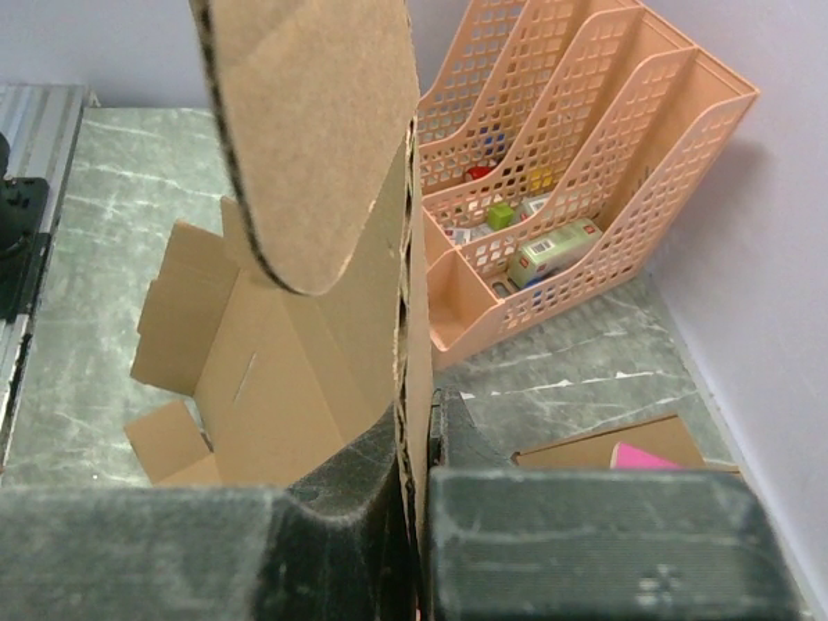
Q: I need to line up with the box at pixel x=285, y=319. How far sideways?
A: 11.5 cm left, more or less.
Q: Which way should the end effector shift to line up with the pink book at pixel x=627, y=456, left or right?
A: Right, judging by the image.
Q: How far forward along the approach axis does the box at pixel x=285, y=319 sit relative to the gripper's fingertips?
A: 16.4 cm along the approach axis.
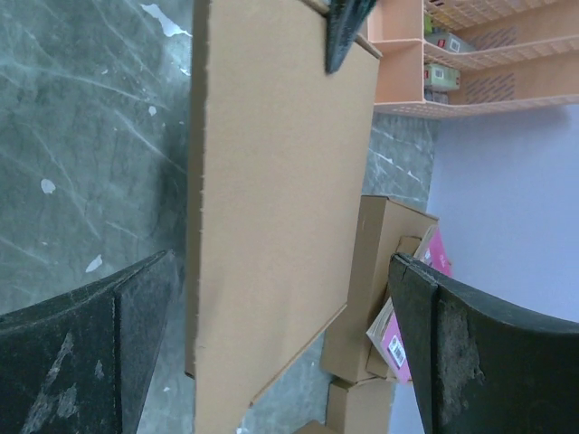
Q: I need to line up with the cardboard at pixel x=384, y=221. How far sideways?
A: 12.5 cm right, more or less.
Q: How far forward along the approach axis does the cardboard at pixel x=384, y=221 sit relative to the gripper's fingertips?
A: 22.5 cm along the approach axis.
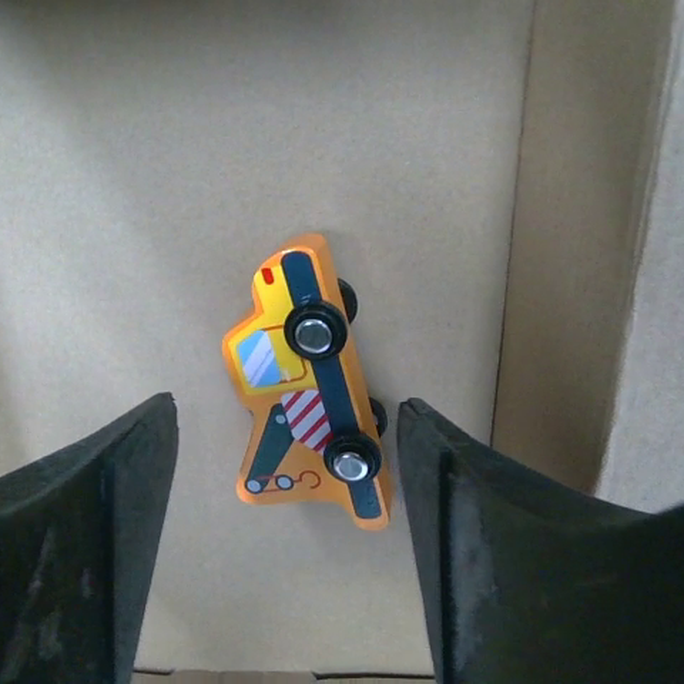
Q: I need to line up with the car at pixel x=291, y=359. How far sideways?
A: 0.2 cm left, more or less.
Q: How far forward along the approach axis does the car at pixel x=291, y=359 sit relative to the gripper's fingertips?
A: 0.9 cm along the approach axis.
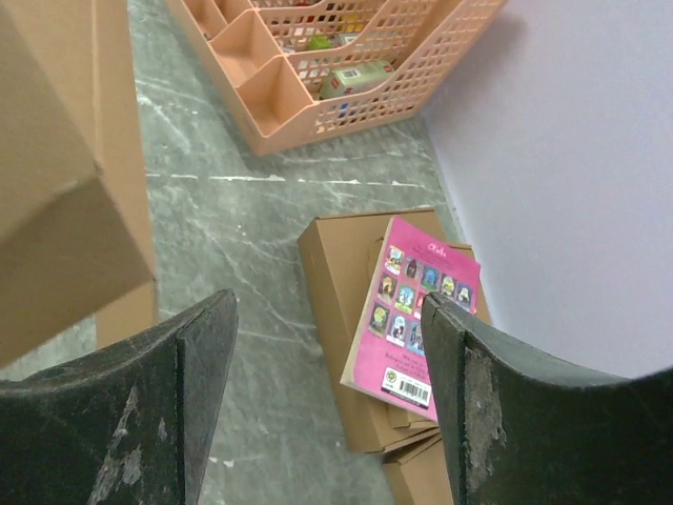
Q: I need to line up with the cardboard at pixel x=334, y=262. How far sideways?
A: 0.8 cm left, more or less.
Q: How far forward along the approach axis does the pink booklet at pixel x=386, y=367 sit relative to the gripper's fingertips?
A: 8.2 cm along the approach axis.
